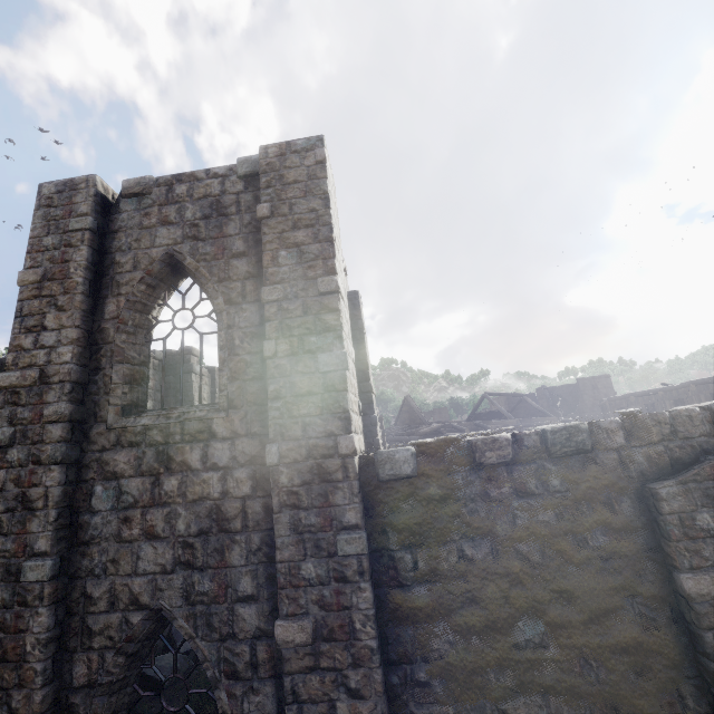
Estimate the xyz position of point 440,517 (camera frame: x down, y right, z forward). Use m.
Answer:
(2.37, 1.23, 5.28)

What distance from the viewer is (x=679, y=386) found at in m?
26.9

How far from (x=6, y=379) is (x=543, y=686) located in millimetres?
9444

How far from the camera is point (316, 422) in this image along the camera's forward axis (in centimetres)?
549

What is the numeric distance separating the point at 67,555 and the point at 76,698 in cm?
192

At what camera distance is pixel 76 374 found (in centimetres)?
615

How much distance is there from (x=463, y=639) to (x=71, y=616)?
5.78 metres

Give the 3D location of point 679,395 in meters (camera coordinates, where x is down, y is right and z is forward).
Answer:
(2.90, 24.33, 26.89)

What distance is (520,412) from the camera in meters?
40.7

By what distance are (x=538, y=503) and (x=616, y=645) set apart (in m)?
1.90

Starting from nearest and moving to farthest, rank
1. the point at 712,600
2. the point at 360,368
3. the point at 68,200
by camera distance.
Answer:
the point at 712,600 → the point at 68,200 → the point at 360,368

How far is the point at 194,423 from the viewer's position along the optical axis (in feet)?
19.6

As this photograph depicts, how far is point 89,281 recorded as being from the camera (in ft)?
22.0

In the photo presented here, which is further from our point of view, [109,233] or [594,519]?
[109,233]

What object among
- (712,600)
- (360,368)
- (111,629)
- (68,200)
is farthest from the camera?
(360,368)

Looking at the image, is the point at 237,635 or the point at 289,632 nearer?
the point at 289,632

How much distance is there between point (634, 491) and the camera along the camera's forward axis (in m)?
5.12

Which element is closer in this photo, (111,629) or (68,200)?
(111,629)

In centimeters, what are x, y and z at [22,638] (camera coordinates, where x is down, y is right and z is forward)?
(402, -476, 509)

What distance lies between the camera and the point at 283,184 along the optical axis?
6660 mm

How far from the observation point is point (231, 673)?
197 inches

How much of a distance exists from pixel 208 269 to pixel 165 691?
8.86 m

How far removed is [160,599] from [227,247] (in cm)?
592
